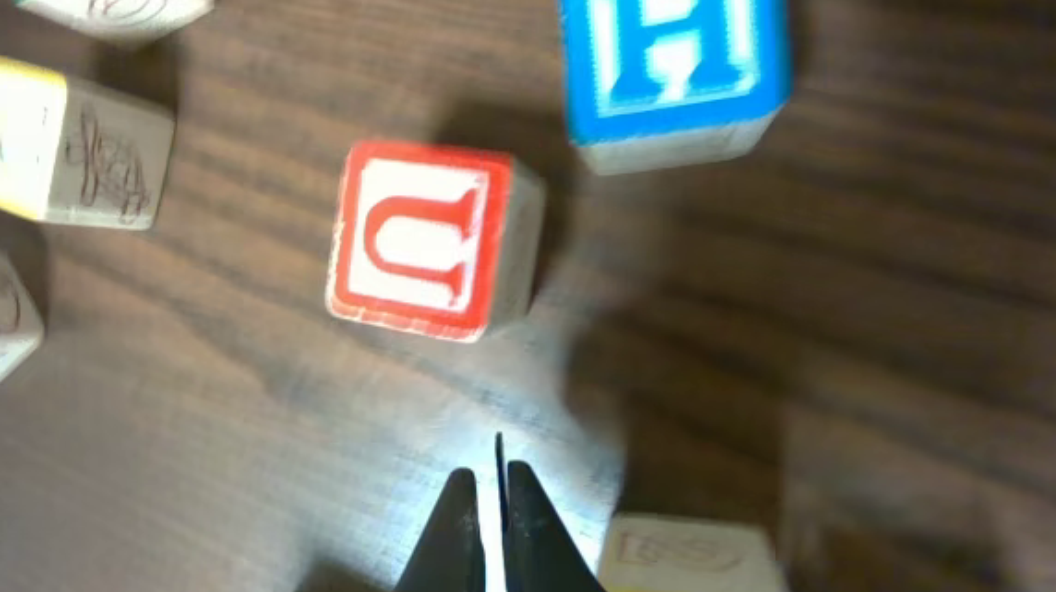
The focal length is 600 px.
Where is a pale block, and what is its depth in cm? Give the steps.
Position in the image: (63, 142)
Edges: (44, 221), (79, 79)
Size in pixels = √((79 − 44)² + (221 − 79)²) = 146 px
Actual size ≈ 3.2 cm
Distance from the camera = focal length × actual size ÷ size in pixels = 600 × 3.2 ÷ 146 = 13.2 cm
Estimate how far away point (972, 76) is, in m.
0.102
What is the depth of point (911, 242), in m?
0.106
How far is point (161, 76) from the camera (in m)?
0.155
